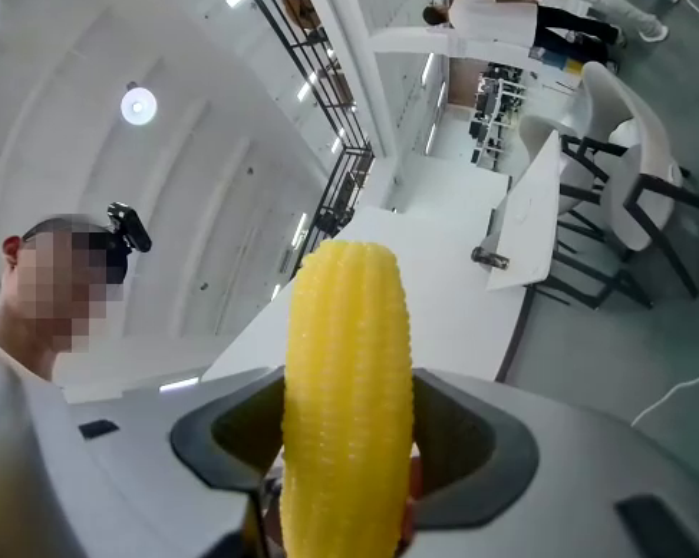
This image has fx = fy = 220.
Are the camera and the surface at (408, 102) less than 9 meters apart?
Yes.
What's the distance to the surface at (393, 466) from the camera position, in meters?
0.08
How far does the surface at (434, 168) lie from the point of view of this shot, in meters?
5.03
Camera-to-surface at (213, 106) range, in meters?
3.57
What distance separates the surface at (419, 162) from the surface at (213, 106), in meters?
5.26
